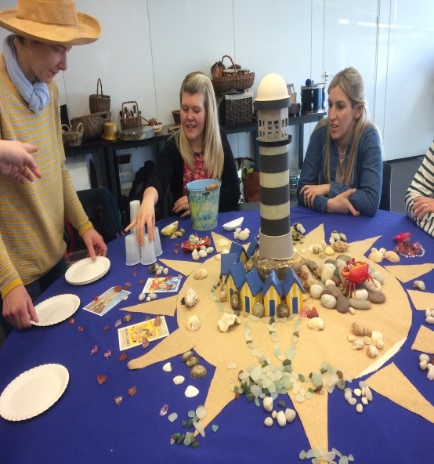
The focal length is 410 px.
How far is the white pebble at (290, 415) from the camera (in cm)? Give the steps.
Endpoints: (290, 408), (290, 422)
Real size: about 2.9 cm
Apparent size = 422 - 408 = 14 px
Depth = focal length * real size / apparent size = 410 * 2.9 / 14 = 84.9 cm
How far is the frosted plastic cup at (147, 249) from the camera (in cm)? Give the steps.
Endpoints: (146, 234), (147, 265)
Real size: about 11.3 cm
Apparent size = sqrt((147 - 146)^2 + (265 - 234)^2) = 31 px
Depth = focal length * real size / apparent size = 410 * 11.3 / 31 = 149.5 cm
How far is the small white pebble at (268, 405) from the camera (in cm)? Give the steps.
Endpoints: (268, 396), (268, 412)
Real size: about 3.3 cm
Apparent size = 412 - 396 = 16 px
Depth = focal length * real size / apparent size = 410 * 3.3 / 16 = 84.6 cm
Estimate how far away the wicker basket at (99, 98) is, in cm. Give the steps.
Endpoints: (99, 77), (99, 112)
Real size: about 28.1 cm
Apparent size = 112 - 77 = 35 px
Depth = focal length * real size / apparent size = 410 * 28.1 / 35 = 329.2 cm
